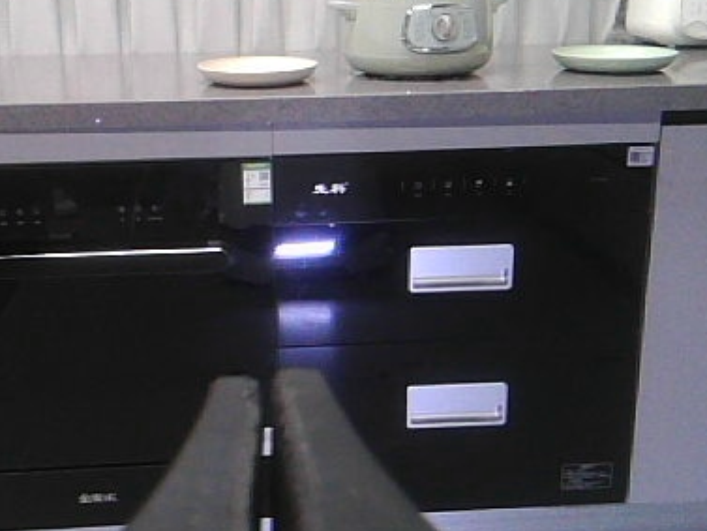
In this image, which is closer: the point at [464, 528] or the point at [87, 205]?
The point at [87, 205]

In this image, which is closer: the pot at [421, 34] or the point at [698, 21]?
The pot at [421, 34]

In this image, which is closer: the point at [47, 44] or the point at [85, 106]?
The point at [85, 106]

